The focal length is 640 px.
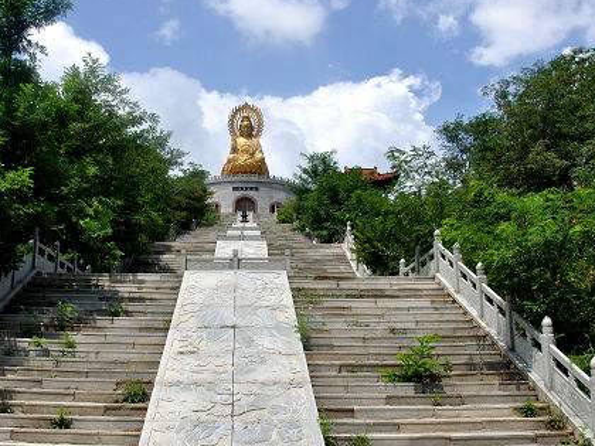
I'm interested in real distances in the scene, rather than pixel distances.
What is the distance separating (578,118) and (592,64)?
615 centimetres

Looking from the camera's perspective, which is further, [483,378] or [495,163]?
[495,163]

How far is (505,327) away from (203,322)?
5337 mm

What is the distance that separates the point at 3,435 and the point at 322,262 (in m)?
15.5

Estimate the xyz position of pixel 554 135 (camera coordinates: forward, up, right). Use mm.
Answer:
(27307, 3651, 10669)

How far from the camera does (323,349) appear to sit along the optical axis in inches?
448

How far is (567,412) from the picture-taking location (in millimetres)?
9135

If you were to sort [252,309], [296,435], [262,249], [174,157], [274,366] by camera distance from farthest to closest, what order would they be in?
1. [174,157]
2. [262,249]
3. [252,309]
4. [274,366]
5. [296,435]

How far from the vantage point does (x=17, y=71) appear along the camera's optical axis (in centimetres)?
1404

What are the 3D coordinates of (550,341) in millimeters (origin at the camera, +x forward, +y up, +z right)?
(9862, -1794, 3796)

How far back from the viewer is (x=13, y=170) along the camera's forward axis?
1267 cm

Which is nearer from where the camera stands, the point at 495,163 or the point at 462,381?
the point at 462,381

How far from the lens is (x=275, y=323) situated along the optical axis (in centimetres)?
1154

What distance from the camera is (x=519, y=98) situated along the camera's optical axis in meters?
29.8

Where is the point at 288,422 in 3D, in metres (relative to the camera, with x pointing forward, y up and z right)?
(8.35, -2.61, -0.12)

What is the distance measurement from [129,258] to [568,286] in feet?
50.3

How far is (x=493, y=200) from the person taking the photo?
13.9m

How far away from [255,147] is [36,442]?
52148 millimetres

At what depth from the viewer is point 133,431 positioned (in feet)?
27.9

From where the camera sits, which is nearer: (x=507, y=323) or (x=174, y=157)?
(x=507, y=323)

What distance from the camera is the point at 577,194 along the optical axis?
40.8 feet

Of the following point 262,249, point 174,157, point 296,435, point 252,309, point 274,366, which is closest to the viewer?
point 296,435

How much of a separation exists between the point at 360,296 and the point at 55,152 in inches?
296
